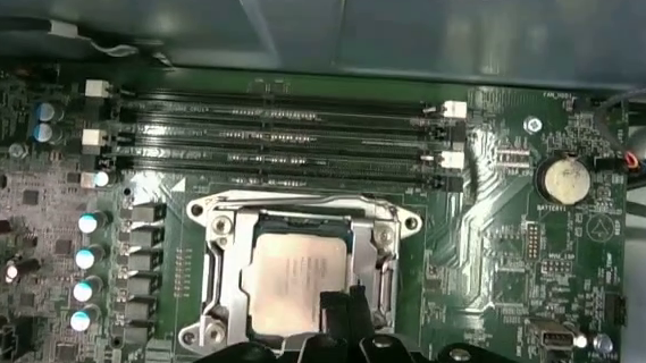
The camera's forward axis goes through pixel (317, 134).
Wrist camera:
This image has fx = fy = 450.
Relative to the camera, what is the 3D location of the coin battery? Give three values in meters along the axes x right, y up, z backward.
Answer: (0.107, -0.020, -0.193)
